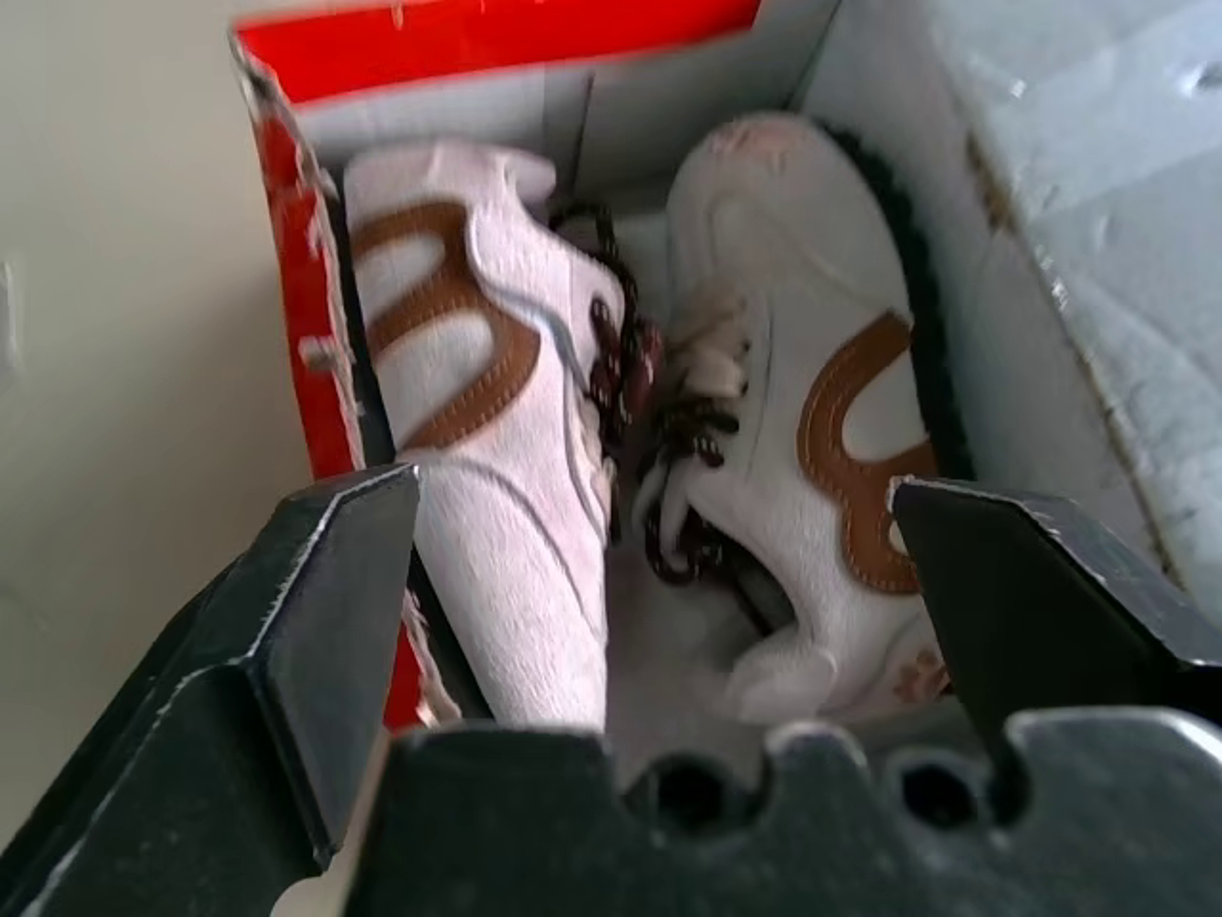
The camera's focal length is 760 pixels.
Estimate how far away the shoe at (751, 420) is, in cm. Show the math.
Real size ≈ 5.8 cm
Edges: (658, 426), (919, 412)
Size in pixels = sqrt((919 - 658)^2 + (426 - 412)^2) = 261 px
Distance = focal length * real size / size in pixels = 760 * 5.8 / 261 = 16.9 cm
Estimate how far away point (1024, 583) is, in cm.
7.5
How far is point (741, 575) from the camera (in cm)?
17.0
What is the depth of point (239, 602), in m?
0.063
